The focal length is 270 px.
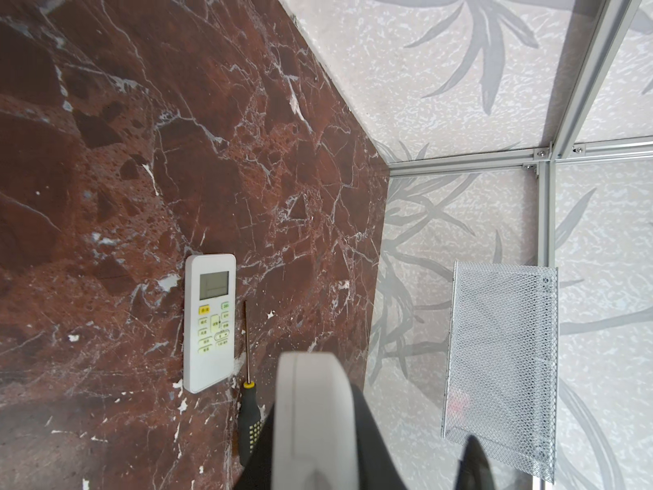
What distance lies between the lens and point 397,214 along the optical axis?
0.813 metres

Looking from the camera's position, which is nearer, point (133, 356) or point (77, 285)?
point (77, 285)

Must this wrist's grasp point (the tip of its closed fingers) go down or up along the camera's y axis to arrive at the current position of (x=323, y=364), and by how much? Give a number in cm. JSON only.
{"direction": "up", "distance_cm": 2.6}

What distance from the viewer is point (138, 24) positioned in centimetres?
23.1

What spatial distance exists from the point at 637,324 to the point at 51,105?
2.924 ft

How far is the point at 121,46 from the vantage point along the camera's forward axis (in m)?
0.221

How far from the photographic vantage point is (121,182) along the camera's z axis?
226 mm

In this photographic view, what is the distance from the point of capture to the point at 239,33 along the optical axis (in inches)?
12.63

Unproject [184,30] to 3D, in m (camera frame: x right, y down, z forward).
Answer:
(-0.139, -0.195, 0.264)

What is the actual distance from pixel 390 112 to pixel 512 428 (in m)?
0.673

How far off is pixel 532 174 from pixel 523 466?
0.585 m

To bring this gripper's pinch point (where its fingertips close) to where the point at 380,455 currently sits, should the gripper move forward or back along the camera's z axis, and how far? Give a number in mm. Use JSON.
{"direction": "back", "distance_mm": 30}

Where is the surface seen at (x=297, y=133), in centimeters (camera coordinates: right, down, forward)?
(-4.5, -16.0, 42.1)

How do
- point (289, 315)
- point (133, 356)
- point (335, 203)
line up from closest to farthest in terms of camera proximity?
point (133, 356)
point (289, 315)
point (335, 203)

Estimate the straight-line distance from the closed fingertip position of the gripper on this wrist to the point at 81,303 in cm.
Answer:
21.8

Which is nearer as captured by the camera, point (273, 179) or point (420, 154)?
point (273, 179)

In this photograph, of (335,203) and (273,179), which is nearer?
(273,179)

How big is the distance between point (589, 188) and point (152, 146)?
2.687 ft

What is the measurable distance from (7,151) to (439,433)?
825 mm

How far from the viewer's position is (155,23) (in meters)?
0.242

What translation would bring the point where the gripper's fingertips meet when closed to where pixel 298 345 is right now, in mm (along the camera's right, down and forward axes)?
(-44, 104, 357)

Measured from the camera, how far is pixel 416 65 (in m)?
0.494

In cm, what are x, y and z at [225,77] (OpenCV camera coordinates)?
(-11.4, -17.6, 30.7)

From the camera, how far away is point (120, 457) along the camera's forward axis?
0.233 m

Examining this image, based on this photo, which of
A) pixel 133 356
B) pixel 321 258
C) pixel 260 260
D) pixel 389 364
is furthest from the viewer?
pixel 389 364

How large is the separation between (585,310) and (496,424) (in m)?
0.286

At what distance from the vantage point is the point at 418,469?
2.164 feet
